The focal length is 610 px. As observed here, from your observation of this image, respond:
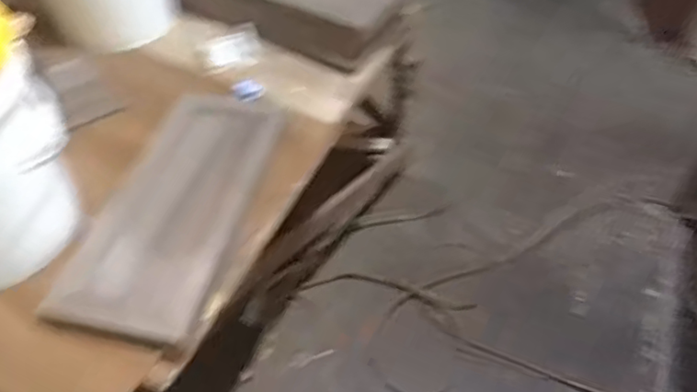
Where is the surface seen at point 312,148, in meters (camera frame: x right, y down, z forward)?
(-0.068, -0.088, 1.139)

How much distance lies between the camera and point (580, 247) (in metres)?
1.774

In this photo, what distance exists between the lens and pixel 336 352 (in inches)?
61.39

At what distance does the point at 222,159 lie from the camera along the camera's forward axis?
1059 mm

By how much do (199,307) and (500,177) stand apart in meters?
1.266

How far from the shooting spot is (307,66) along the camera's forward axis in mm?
1306

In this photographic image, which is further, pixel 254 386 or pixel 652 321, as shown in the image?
pixel 652 321

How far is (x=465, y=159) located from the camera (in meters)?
2.059

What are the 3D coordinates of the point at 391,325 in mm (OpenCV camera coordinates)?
(113, 341, 1612)

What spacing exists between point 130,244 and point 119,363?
0.181 metres

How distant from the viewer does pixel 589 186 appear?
77.30 inches

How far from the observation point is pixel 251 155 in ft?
3.568

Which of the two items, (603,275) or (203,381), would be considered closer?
(203,381)

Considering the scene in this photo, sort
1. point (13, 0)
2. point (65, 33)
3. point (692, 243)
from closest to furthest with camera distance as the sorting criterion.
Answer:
point (65, 33) < point (13, 0) < point (692, 243)

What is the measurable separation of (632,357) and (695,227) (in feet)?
1.600

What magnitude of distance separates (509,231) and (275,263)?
701 millimetres

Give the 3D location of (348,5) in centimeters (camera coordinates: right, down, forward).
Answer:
(0.1, -42.7, 136.4)

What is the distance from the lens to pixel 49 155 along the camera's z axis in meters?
0.921

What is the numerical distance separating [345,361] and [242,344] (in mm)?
265

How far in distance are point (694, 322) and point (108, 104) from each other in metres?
1.575

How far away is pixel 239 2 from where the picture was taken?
1.364 m

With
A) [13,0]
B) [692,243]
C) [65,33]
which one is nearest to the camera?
[65,33]

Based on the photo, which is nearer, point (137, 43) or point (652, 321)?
point (137, 43)
